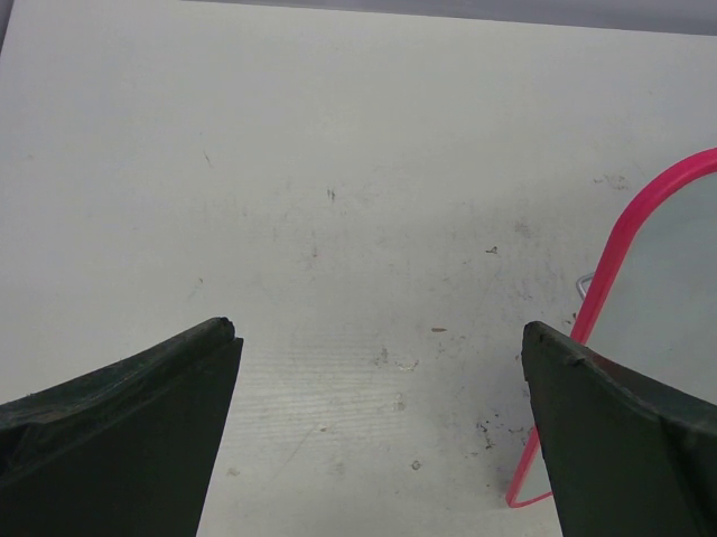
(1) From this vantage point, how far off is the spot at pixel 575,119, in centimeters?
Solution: About 49.4 centimeters
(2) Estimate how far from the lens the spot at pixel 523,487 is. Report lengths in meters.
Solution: About 0.316 meters
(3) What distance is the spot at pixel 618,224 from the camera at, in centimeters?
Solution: About 14.7 centimeters
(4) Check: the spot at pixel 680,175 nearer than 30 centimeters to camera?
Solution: Yes
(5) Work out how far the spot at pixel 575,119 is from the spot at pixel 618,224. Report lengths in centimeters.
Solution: About 40.3 centimeters
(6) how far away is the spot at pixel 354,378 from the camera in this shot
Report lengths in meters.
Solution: About 0.391 meters
